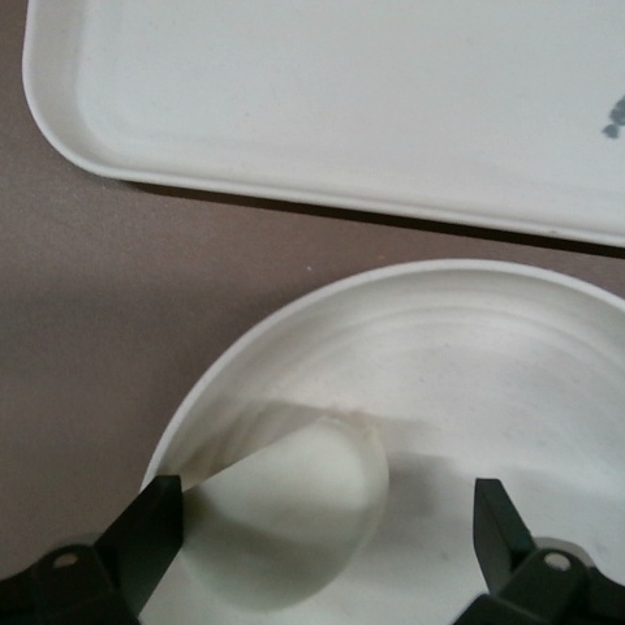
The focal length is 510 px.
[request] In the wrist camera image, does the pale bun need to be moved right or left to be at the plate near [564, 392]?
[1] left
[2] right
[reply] [2] right
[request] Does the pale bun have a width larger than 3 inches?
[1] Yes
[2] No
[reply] [2] No
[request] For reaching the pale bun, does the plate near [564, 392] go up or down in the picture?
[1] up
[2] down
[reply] [2] down
